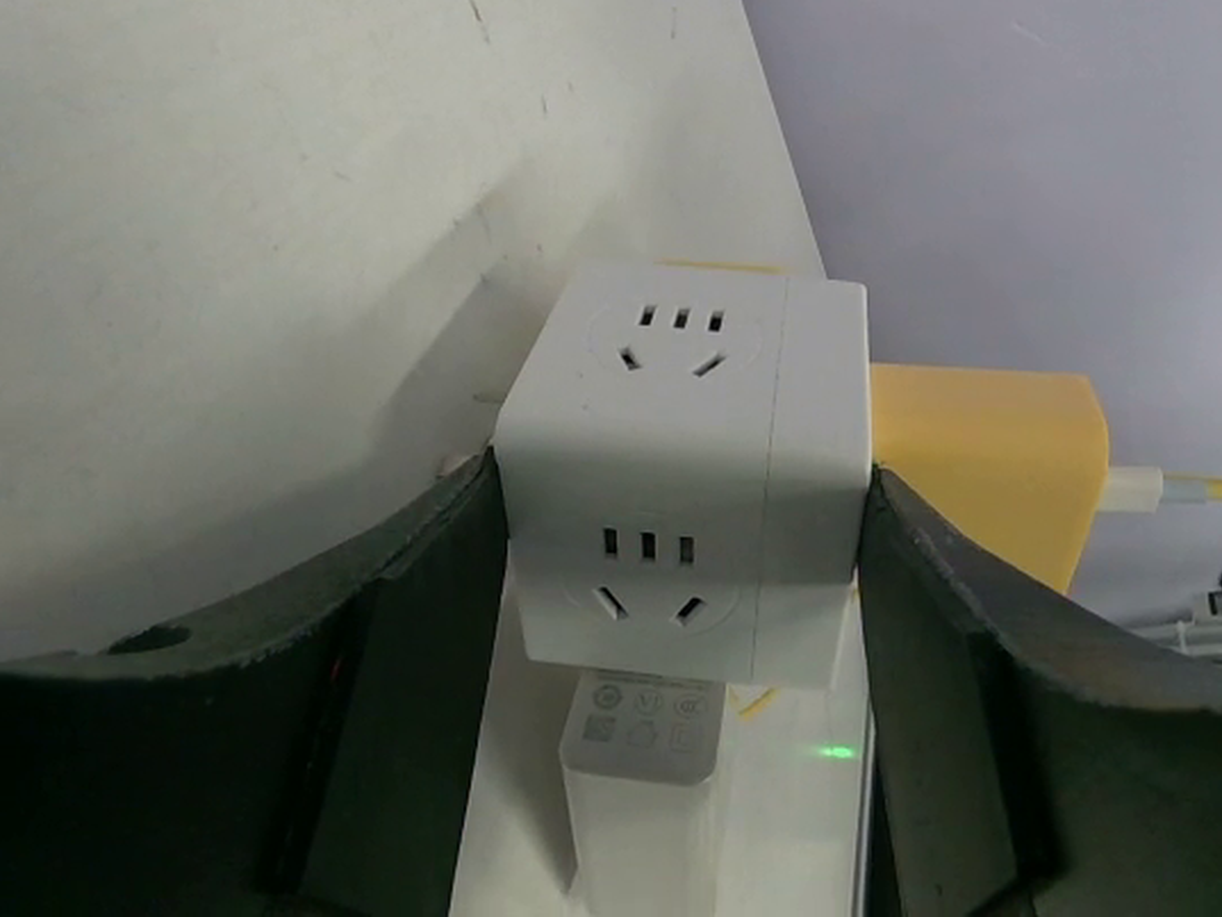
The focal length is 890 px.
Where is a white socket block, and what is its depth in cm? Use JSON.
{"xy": [683, 440], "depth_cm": 13.2}
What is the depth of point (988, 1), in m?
0.50
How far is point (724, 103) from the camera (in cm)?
39.4
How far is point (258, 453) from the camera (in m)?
0.13
